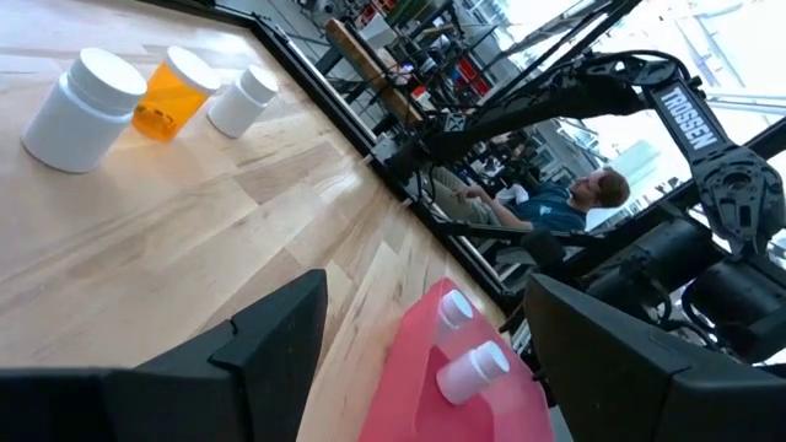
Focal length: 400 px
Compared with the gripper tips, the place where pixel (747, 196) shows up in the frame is higher.
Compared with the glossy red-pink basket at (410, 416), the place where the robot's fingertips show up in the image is higher.
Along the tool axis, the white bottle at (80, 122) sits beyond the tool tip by 136 mm.
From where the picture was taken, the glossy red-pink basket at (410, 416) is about 249 mm away.
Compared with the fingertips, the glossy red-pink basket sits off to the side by 1 mm left.
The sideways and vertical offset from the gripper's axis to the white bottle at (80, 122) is 193 mm left and 33 mm up.
